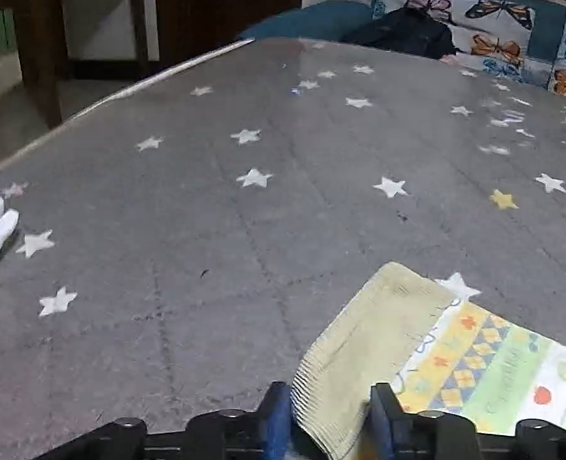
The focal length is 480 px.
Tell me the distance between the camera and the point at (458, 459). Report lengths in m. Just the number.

0.076

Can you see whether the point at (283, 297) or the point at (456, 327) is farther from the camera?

point at (283, 297)

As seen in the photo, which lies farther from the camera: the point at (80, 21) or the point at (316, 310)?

point at (80, 21)

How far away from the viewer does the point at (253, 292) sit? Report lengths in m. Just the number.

0.227

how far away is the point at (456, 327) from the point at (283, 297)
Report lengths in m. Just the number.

0.082

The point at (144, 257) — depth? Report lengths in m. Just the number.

0.251

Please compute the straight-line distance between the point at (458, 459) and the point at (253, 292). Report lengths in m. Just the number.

0.158

